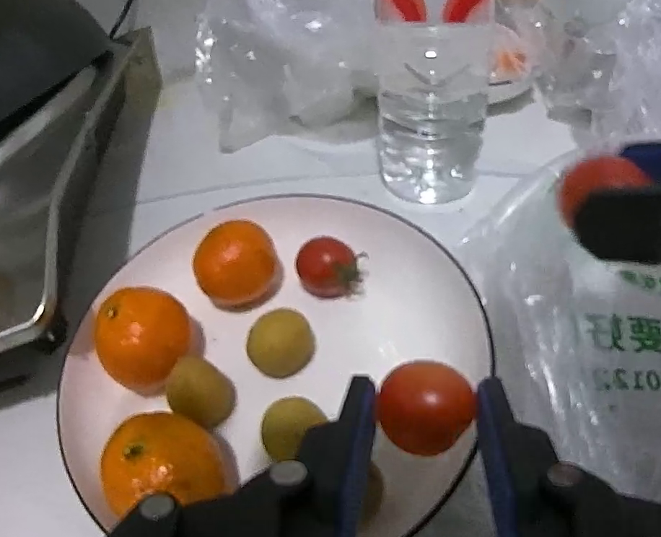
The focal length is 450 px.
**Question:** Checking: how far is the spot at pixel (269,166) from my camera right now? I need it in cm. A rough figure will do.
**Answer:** around 31 cm

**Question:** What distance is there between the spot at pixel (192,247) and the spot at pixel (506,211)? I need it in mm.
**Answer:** around 151 mm

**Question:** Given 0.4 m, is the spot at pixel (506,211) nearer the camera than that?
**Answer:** yes

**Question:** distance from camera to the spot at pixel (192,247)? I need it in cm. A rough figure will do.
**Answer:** around 21 cm

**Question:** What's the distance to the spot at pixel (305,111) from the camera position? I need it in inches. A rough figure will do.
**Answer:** around 13 in

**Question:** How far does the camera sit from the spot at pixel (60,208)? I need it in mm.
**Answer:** around 174 mm

